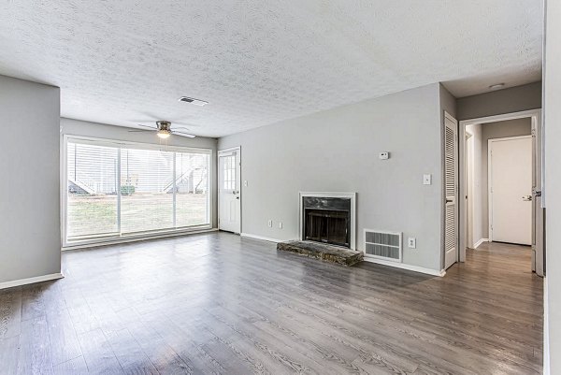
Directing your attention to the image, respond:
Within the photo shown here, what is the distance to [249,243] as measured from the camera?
18.7 ft

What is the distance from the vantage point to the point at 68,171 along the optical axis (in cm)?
531

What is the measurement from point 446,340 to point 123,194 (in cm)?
613

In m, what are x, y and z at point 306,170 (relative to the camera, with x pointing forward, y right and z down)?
(5.24, 0.48, -0.31)

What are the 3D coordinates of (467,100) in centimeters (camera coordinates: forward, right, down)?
(422, 283, -131)

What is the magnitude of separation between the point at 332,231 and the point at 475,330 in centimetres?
273

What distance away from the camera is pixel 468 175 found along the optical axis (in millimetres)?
5266

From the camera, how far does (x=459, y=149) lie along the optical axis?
430 cm

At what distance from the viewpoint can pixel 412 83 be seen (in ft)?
11.9

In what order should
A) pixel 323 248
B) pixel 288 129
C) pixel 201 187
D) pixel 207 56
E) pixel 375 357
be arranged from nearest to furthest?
pixel 375 357
pixel 207 56
pixel 323 248
pixel 288 129
pixel 201 187

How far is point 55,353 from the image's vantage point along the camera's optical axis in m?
1.94

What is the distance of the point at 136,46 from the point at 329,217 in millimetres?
3662

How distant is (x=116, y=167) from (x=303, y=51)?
4.96 m

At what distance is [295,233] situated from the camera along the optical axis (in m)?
5.44

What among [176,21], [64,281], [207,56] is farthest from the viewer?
[64,281]

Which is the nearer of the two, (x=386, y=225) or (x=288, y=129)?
(x=386, y=225)

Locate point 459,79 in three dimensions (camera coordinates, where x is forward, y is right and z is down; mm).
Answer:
(3486, 2230, -1351)

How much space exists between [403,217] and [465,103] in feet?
6.68

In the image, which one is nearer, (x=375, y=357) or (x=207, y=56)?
(x=375, y=357)

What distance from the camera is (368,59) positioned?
9.61 feet

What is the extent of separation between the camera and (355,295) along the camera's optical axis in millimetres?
2963

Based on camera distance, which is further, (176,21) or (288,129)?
(288,129)

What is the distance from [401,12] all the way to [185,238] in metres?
5.66
